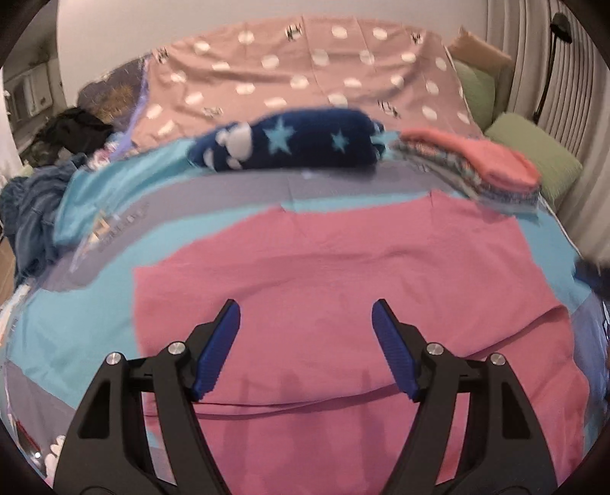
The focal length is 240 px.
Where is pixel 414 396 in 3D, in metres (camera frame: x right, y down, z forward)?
(0.036, 0.051, 0.058)

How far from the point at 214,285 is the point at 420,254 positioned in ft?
0.645

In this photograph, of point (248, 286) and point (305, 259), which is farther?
point (305, 259)

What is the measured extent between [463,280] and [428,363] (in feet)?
0.548

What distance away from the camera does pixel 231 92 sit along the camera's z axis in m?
0.691

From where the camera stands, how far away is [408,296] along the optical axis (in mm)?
184

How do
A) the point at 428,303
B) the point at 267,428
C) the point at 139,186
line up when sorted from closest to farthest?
the point at 267,428 → the point at 428,303 → the point at 139,186

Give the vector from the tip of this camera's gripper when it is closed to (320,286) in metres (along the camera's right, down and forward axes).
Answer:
(0.013, 0.003, 0.062)

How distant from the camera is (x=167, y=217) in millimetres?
279

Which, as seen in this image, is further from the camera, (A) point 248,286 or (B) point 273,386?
(A) point 248,286

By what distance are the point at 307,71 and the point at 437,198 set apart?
0.788 meters

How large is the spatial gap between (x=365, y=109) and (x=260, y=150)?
0.520 meters

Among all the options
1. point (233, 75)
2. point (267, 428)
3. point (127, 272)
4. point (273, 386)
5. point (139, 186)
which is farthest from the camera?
point (233, 75)

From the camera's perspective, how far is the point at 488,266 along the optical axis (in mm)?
199

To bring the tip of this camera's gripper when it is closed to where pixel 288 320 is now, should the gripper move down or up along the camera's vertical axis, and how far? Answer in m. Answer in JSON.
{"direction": "down", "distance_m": 0.025}

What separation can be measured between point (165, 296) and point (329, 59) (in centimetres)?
99.3

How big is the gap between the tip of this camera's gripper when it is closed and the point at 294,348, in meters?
0.050

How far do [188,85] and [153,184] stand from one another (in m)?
0.592

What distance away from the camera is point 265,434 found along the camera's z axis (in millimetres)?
111

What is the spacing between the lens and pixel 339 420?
0.387 ft

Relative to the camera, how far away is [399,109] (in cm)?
71.4

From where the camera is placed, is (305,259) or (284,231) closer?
(305,259)

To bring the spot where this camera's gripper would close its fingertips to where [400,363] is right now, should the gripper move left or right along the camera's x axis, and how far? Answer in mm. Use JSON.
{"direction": "right", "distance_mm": 36}

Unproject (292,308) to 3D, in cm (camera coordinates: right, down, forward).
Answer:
(-1.0, 5.3, 17.8)

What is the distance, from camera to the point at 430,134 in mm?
339

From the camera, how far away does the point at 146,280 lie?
0.186 m

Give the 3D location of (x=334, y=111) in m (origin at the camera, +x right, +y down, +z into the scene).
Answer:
(0.044, -0.188, 0.302)
